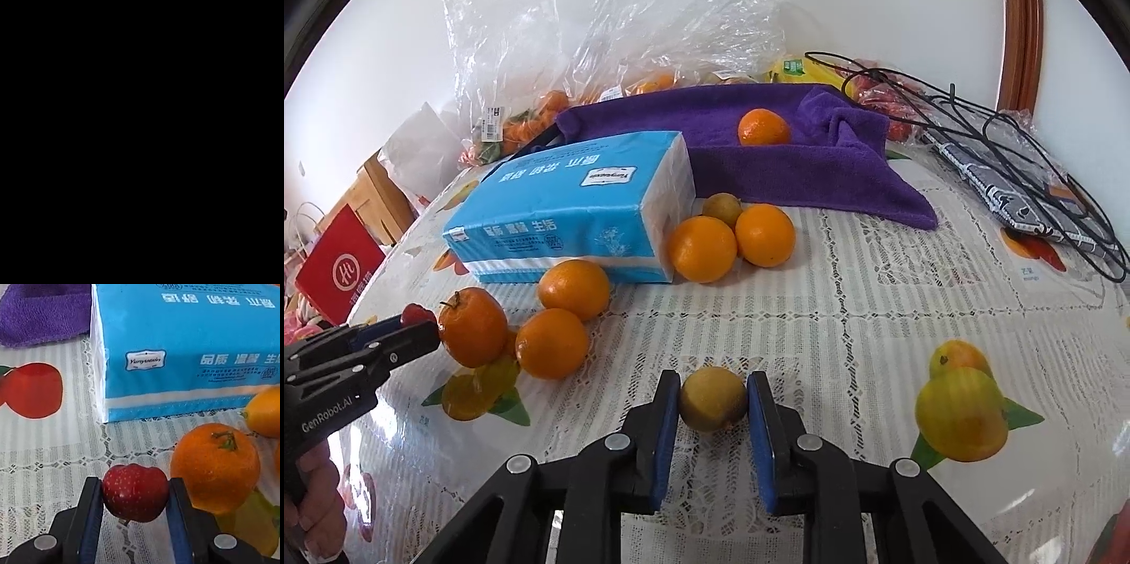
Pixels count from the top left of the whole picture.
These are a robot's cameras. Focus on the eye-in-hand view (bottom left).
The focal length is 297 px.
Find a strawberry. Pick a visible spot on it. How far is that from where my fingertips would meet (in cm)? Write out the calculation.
Where the fingertips would meet: at (134, 487), depth ~ 13.1 cm
Strawberry: at (136, 494), depth ~ 10.3 cm
Ahead = object depth - fingertip depth = 10.3 - 13.1 = -2.8 cm
Right of the fingertips ~ 0.1 cm
Down from the fingertips ~ -0.5 cm
Straight-line distance = sqrt(ahead**2 + right**2 + down**2) = sqrt((-2.8)**2 + 0.1**2 + (-0.5)**2) = 2.8 cm
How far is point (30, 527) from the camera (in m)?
0.13
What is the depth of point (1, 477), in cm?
15.0
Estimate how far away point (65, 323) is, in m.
0.21
